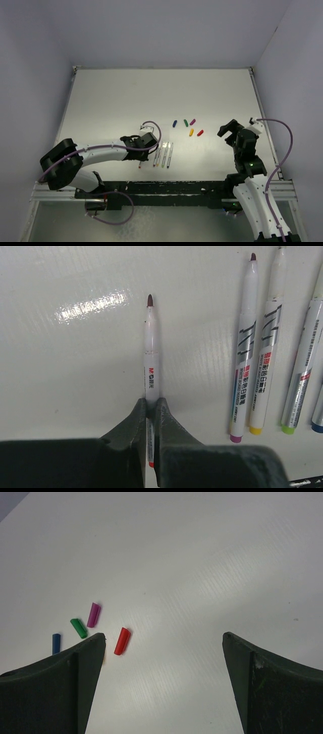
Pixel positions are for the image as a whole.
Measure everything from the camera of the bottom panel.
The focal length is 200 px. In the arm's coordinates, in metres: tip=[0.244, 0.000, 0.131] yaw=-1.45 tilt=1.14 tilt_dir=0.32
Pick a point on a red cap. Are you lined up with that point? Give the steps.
Red cap: at (122, 641)
Where the gripper would land if lowered straight down: (202, 644)
Error right in the image ≈ -0.119 m
Error up in the image ≈ 0.009 m
Image right, in the arm's axes = (cos(yaw), sin(yaw)) = (cos(-1.45), sin(-1.45)) = (0.121, -0.993)
Image up, in the arm's axes = (-sin(yaw), cos(yaw)) = (0.993, 0.121)
Move = error right × image right + error up × image up = -0.119 × (0.121, -0.993) + 0.009 × (0.993, 0.121) = (-0.005, 0.119) m
New position = tip + move = (0.244, 0.000) + (-0.005, 0.119) = (0.239, 0.119) m
Distance to move = √((-0.005)² + 0.119²) = 0.119 m
Lined up (within 0.02 m)? 0.119 ≥ 0.02, so no
